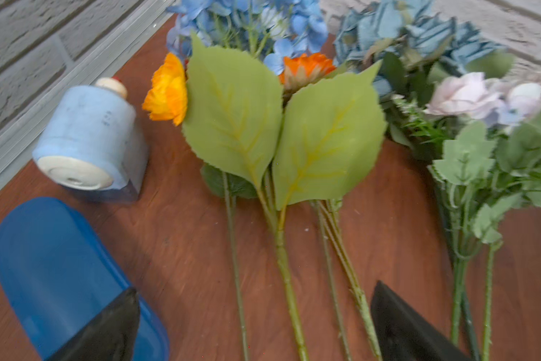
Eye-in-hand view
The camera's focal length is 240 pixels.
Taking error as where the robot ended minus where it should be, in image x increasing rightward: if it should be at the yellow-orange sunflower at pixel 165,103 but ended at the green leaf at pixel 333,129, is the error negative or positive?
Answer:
positive
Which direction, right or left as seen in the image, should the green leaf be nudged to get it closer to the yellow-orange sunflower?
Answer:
left
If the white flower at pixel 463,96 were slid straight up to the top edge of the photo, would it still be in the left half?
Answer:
no
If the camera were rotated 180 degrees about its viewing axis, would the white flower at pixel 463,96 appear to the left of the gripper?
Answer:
yes
